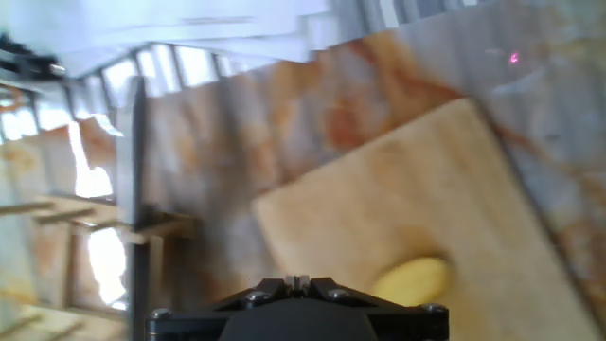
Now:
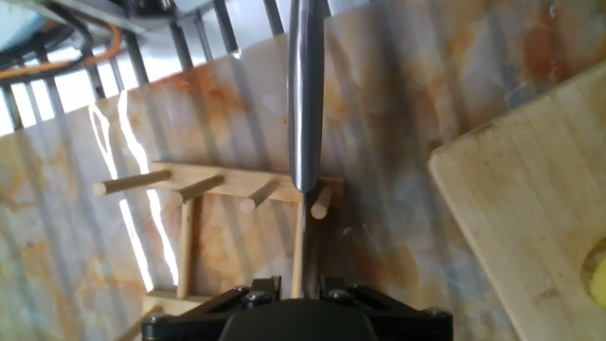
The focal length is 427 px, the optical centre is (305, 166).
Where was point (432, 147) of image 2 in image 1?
[262, 193]
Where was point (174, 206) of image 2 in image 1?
[55, 232]
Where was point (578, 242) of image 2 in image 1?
[361, 271]
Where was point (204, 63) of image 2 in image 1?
[88, 117]
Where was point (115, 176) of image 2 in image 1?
[8, 203]
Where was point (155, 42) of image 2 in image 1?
[50, 98]
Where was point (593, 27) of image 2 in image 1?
[380, 108]
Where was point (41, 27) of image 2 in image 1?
out of view
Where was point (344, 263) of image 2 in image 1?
[191, 284]
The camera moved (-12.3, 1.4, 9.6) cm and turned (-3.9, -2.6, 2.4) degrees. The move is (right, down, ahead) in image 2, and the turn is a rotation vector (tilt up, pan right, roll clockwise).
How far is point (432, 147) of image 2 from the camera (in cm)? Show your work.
Match in image 1: (262, 193)
Lens distortion: small
Corrected for the turn = (262, 193) rotated by (3.9, 2.6, -2.4) degrees = (282, 165)
Disparity in x = 282 - 432 = -150 px
Pixels from centre = 282 - 305 = -23 px
Depth = (focal length * move right - pixels from centre * move ahead) / disparity = (427 * (-12.3) - (-23) * 9.6) / (-150) = (-5252.1 - (-220.8)) / (-150) = -5031.3 / (-150) = 33.5 cm
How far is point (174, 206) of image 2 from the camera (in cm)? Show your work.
Match in image 1: (55, 232)
Lens distortion: small
Corrected for the turn = (55, 232) rotated by (3.9, 2.6, -2.4) degrees = (85, 211)
Disparity in x = 85 - 174 = -89 px
Pixels from centre = 85 - 305 = -220 px
Depth = (focal length * move right - pixels from centre * move ahead) / disparity = (427 * (-12.3) - (-220) * 9.6) / (-89) = (-5252.1 - (-2112)) / (-89) = -3140.1 / (-89) = 35.3 cm
